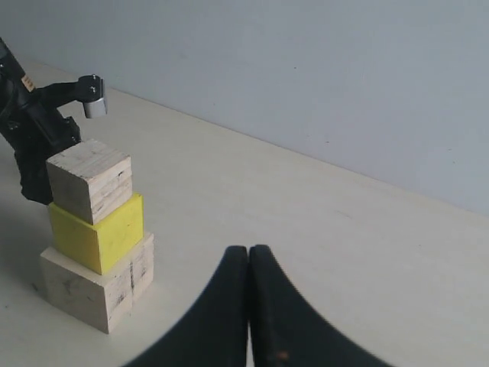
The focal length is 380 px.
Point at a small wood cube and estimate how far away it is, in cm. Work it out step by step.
Position in the image: (90, 173)
Edges: (54, 200), (130, 161)
Span in pixels = sqrt((130 - 54)**2 + (200 - 161)**2) = 85 px
Real span ~ 7.6 cm
Distance from the camera = focal length * real span / span in pixels = 380 * 7.6 / 85 = 34.0 cm
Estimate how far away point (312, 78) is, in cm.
67.0
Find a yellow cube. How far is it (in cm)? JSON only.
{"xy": [97, 245], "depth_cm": 34.2}
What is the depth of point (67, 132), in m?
0.41
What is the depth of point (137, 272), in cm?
41.2
